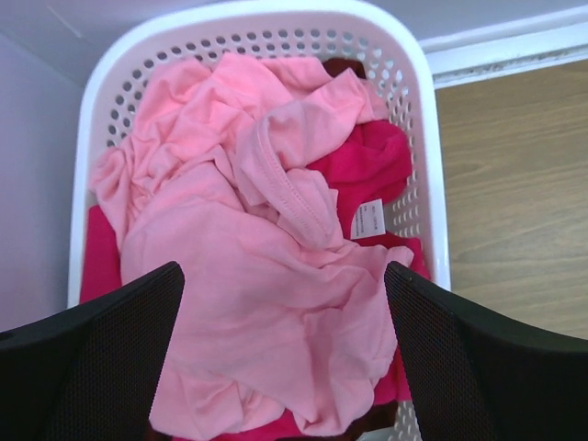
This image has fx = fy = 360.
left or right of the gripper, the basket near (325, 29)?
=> right
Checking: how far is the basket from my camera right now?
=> 246 mm
